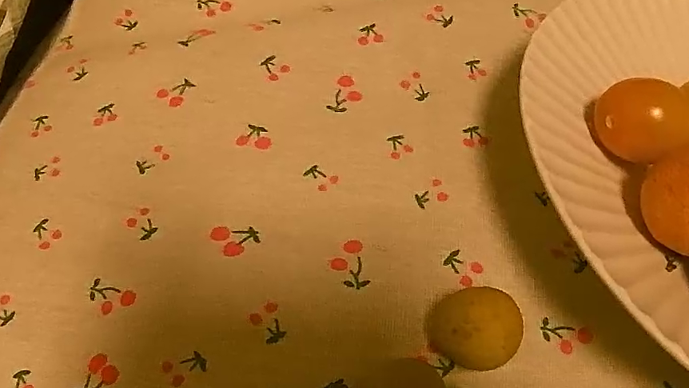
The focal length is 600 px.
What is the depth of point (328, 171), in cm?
20.9
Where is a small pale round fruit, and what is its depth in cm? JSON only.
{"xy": [478, 326], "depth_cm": 16.3}
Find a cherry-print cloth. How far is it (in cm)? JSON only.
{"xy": [229, 192], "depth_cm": 20.2}
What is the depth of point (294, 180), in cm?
20.6
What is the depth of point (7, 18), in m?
0.196
